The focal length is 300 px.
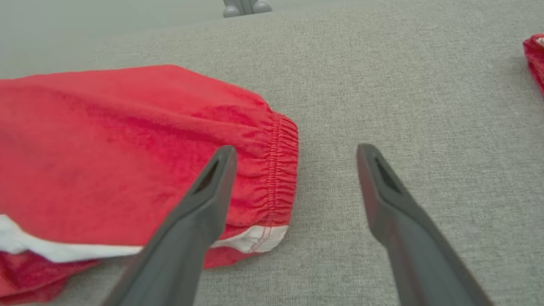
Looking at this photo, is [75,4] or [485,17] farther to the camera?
[75,4]

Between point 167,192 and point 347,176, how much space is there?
0.110m

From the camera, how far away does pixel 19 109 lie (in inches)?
5.98

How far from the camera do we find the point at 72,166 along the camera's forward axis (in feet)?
0.467

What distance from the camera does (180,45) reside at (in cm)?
33.4

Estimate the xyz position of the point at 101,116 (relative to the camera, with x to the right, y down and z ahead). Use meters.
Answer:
(-0.087, -0.019, 0.155)

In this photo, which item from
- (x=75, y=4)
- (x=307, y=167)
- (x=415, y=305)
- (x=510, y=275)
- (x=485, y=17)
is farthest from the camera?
(x=75, y=4)

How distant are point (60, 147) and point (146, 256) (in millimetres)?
109

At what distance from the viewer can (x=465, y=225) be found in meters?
0.166

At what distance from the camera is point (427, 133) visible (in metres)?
0.203

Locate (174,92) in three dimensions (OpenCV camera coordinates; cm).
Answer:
(-5.6, -3.5, 17.1)

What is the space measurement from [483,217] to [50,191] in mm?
222

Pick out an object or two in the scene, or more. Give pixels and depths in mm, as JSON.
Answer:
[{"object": "garment", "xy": [95, 154], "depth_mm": 146}]

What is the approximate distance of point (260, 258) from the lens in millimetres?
178

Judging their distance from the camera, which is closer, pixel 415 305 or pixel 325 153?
pixel 415 305

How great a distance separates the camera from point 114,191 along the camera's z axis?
0.141m

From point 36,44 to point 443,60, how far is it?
92.8 centimetres

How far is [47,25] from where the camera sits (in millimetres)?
707
